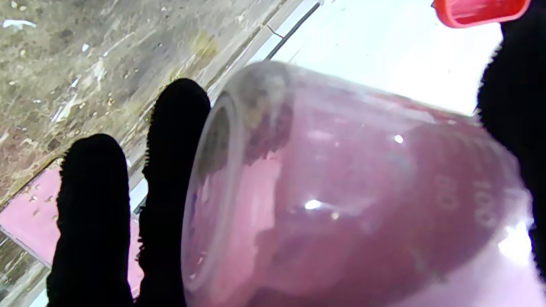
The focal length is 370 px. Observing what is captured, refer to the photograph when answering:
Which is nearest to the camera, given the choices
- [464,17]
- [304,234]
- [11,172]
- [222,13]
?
[304,234]

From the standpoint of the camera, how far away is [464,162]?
0.077 metres

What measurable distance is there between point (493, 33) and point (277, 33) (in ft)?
1.252

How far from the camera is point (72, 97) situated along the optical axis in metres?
0.210

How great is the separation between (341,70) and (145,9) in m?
0.444

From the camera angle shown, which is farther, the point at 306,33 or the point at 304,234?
the point at 306,33

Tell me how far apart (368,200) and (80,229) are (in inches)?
3.34

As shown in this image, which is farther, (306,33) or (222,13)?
(306,33)

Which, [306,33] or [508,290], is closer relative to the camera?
[508,290]

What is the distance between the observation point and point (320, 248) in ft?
0.217

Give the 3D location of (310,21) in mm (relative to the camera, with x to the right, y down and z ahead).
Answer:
(65, -229, 642)

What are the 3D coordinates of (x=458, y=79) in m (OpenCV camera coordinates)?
(0.310, -0.124, 0.620)

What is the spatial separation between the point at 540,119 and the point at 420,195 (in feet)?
0.078

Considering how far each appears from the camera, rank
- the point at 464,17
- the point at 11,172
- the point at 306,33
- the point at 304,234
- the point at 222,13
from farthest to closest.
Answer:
the point at 306,33 > the point at 222,13 > the point at 11,172 > the point at 464,17 > the point at 304,234

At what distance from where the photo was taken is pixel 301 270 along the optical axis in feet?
0.218

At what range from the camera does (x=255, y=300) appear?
0.067m

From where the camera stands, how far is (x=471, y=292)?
75 mm

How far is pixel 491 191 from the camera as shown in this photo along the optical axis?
75 mm

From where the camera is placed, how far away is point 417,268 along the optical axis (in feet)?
0.234

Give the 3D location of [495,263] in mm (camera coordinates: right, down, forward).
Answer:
(46, 23, 75)

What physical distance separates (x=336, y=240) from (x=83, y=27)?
169 millimetres

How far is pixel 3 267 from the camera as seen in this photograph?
11.28 inches
